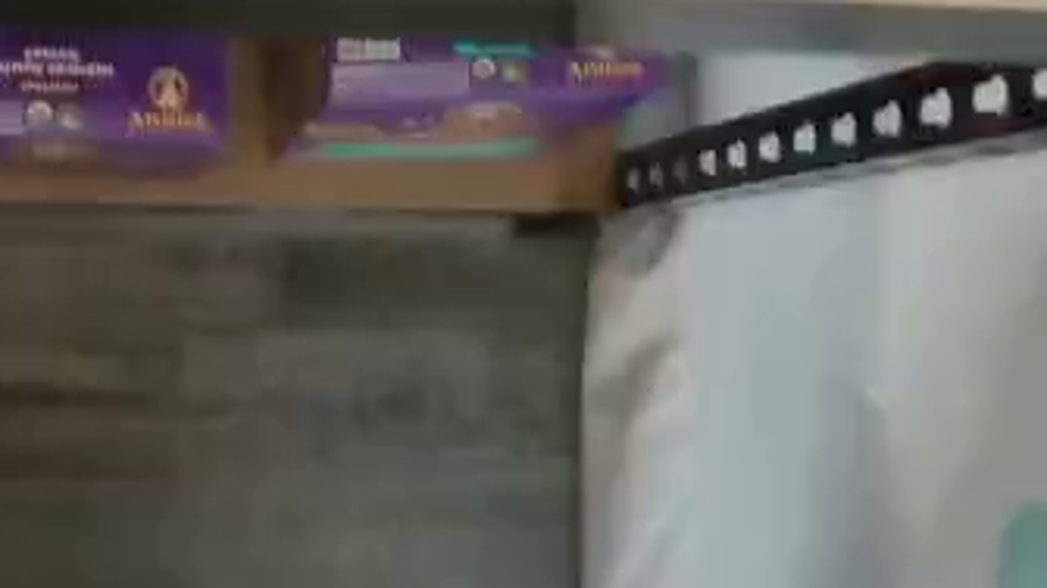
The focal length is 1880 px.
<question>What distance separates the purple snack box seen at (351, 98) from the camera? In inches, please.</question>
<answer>30 inches.</answer>
